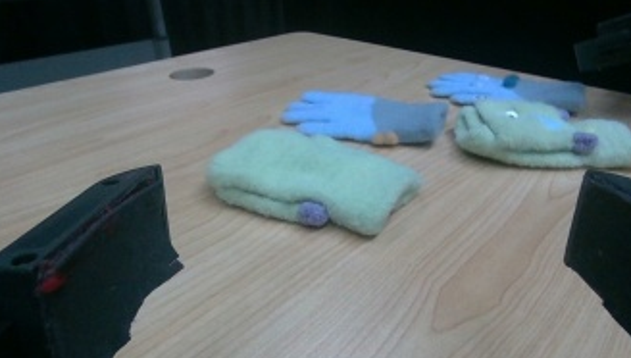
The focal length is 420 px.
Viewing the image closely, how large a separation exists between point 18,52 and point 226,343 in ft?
6.039

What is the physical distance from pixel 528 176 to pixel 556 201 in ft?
0.098

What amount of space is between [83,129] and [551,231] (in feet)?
1.107

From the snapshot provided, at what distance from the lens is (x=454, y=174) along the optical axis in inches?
10.30

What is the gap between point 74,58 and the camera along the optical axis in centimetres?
151.8

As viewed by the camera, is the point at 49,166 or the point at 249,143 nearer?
the point at 249,143

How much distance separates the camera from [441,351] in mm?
152

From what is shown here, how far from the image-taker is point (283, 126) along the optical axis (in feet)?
1.099

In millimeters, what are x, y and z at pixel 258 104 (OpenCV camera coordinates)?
(-51, -67, 376)

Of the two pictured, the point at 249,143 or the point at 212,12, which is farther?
the point at 212,12

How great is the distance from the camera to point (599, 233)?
0.078 metres

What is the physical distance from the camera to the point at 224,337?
0.160 m

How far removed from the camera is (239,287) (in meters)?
0.183

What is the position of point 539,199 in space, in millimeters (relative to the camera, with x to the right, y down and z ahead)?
(129, 12, 235)

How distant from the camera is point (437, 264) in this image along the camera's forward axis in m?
0.191

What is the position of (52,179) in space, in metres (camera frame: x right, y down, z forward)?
(-0.167, 0.000, 0.268)

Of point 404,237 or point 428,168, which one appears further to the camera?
point 428,168

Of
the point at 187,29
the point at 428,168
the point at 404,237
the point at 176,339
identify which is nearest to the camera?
the point at 176,339

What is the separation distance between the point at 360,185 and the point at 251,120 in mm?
162

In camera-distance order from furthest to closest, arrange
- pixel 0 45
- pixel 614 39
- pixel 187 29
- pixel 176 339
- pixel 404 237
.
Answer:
pixel 187 29 > pixel 0 45 > pixel 614 39 > pixel 404 237 > pixel 176 339

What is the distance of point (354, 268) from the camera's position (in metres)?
0.191

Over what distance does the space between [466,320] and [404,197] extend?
7.8 centimetres
